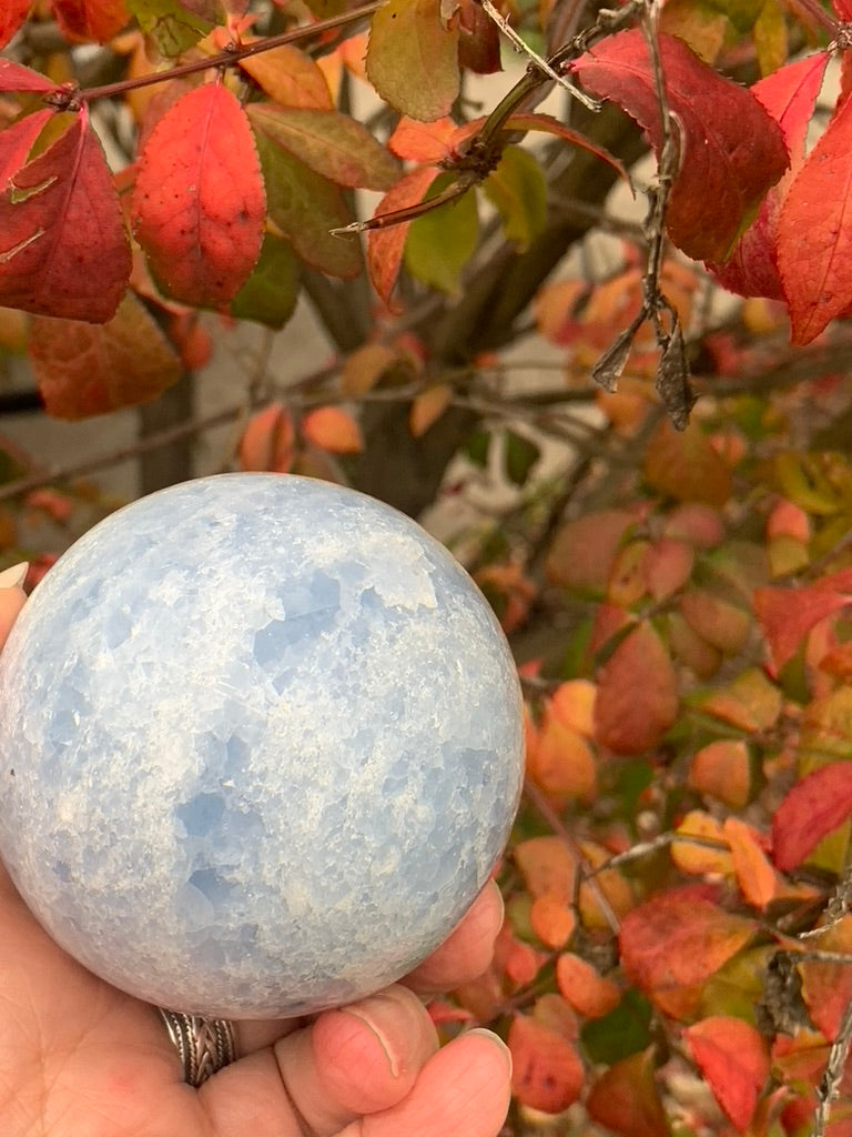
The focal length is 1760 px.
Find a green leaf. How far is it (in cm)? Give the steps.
Position in the image: (328, 144)
Endpoints: (247, 106), (397, 178)
Span in pixels = sqrt((397 - 247)^2 + (178 - 106)^2) = 166 px
Real span ≈ 2.6 cm
Depth = focal length * real span / span in pixels = 1760 * 2.6 / 166 = 27.6 cm
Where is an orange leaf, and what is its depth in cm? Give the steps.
Position in the image: (200, 199)
Endpoints: (200, 305), (204, 86)
Span in pixels = sqrt((204 - 200)^2 + (305 - 86)^2) = 219 px
Real span ≈ 3.2 cm
Depth = focal length * real span / span in pixels = 1760 * 3.2 / 219 = 25.7 cm
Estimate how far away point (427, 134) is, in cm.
27.2
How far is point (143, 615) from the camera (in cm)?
25.2
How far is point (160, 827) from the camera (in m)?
0.247
